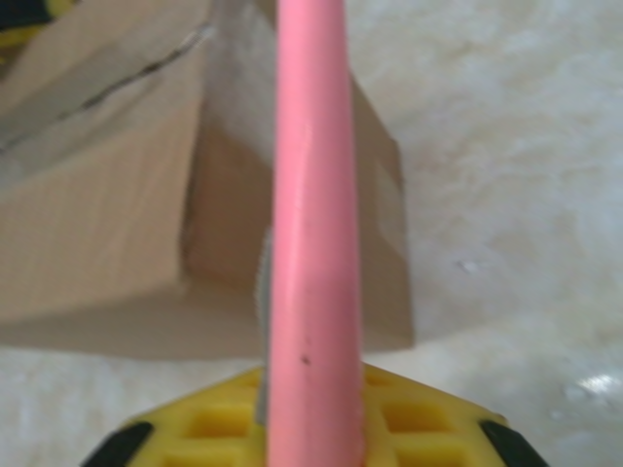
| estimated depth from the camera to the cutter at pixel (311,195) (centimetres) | 5.6 |
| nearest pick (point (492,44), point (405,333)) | point (405,333) |
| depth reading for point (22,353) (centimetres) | 39.8 |
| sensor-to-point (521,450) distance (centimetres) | 5.7 |
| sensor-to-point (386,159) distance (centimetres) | 22.1 |
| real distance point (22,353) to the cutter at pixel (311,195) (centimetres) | 47.5 |
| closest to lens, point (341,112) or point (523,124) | point (341,112) |
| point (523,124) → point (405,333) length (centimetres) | 13.9 |
